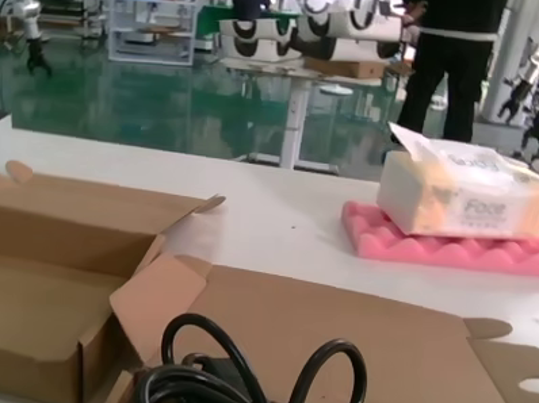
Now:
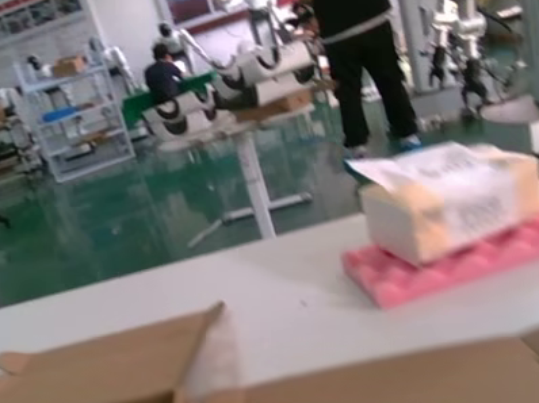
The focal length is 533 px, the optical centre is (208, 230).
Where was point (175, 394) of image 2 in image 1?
[156, 237]
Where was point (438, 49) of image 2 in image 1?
[523, 83]
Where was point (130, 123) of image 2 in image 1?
[200, 33]
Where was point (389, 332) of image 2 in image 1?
[356, 275]
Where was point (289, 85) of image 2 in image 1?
[367, 53]
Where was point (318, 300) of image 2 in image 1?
[308, 230]
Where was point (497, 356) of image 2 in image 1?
[437, 323]
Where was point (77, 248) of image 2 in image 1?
[104, 126]
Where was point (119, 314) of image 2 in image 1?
[128, 174]
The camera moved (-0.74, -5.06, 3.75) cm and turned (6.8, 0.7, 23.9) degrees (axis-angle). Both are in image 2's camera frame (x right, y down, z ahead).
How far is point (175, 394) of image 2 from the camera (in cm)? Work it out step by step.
Match in image 1: (156, 237)
Lens distortion: small
Corrected for the turn = (156, 237) rotated by (-6.8, -0.7, -23.9) degrees = (170, 321)
Shift in y = 321 - 394 = -73 px
Pixels from centre = 321 - 230 = 91 px
Depth = (focal length * move down - pixels from centre * move ahead) / shift = (533 * (-5.06) - 91 * 3.75) / (-73) = (-2696.98 - 341.25) / (-73) = -3038.23 / (-73) = 41.6 cm
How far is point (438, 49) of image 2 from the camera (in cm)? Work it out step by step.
Match in image 1: (523, 83)
Lens distortion: small
Corrected for the turn = (523, 83) rotated by (-6.8, -0.7, -23.9) degrees = (433, 41)
Shift in y = 41 - 49 = -8 px, too small to triangulate
Depth by eye ≈ 228.3 cm
